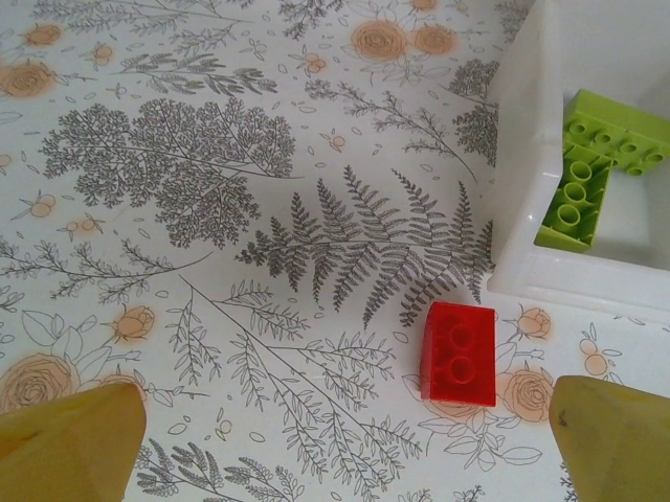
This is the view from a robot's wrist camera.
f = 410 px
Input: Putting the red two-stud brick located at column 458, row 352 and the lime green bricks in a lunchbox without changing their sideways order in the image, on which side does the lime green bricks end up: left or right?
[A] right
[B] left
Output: [A] right
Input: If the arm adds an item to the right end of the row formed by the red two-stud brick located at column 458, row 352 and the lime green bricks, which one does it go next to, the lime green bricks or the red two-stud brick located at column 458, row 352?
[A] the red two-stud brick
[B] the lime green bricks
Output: [B] the lime green bricks
